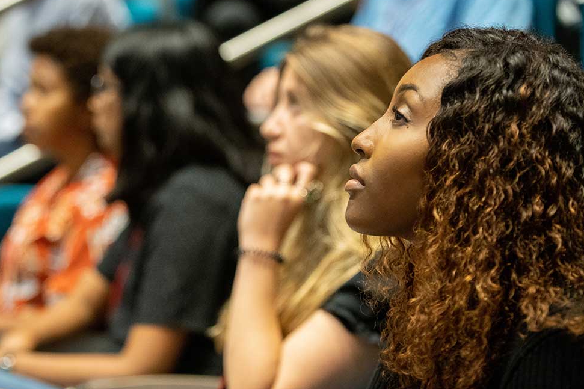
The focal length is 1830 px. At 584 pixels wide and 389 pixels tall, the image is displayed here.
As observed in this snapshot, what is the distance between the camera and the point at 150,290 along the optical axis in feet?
11.0

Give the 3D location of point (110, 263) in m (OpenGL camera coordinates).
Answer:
(-0.38, -0.15, -3.85)

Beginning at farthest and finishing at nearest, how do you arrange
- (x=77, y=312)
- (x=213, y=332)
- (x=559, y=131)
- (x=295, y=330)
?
1. (x=77, y=312)
2. (x=213, y=332)
3. (x=295, y=330)
4. (x=559, y=131)

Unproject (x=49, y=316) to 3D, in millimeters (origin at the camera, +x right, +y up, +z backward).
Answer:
(-519, -261, -3901)

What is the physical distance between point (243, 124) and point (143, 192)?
0.31 metres

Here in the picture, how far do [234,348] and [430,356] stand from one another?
89cm

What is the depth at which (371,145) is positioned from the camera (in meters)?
1.87

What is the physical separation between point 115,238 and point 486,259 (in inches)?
95.3

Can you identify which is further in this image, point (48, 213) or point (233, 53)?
point (233, 53)

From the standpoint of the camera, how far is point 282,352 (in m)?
2.48

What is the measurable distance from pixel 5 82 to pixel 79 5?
1.15 feet

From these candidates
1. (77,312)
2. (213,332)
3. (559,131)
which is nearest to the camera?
(559,131)

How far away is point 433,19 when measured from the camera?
11.6ft

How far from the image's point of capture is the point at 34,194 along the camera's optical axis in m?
4.60

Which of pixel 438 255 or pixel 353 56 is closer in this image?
pixel 438 255

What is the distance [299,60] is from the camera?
2.87m

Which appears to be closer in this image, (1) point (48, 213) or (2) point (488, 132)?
(2) point (488, 132)

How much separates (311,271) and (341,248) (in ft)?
0.22

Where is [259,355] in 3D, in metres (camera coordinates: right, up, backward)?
(-0.04, -0.22, -2.45)

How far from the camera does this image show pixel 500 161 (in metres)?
1.63

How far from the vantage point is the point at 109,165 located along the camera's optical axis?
14.4 feet

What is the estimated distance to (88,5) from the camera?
5983 mm

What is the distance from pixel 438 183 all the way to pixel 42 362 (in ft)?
6.70
